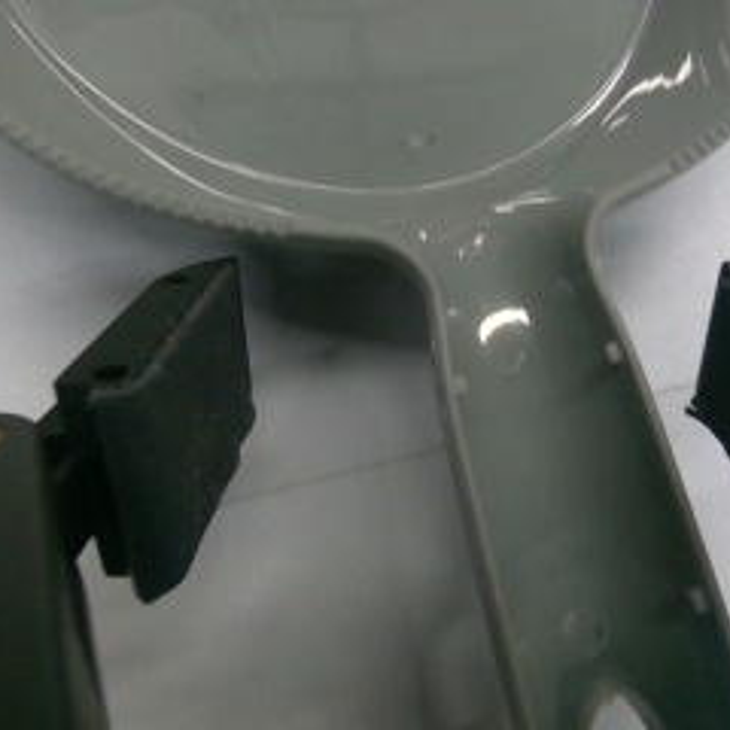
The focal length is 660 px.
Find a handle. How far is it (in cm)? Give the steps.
Location: (603, 600)
Endpoints: (467, 512), (666, 458)
Apparent span = √((666 - 467)² + (512 - 458)²) = 206 px
Actual span ≈ 2.7 cm
Depth = focal length × actual span / apparent span = 660 × 2.7 / 206 = 8.7 cm
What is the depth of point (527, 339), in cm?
9.7
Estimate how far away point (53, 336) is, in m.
0.117
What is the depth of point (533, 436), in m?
0.092
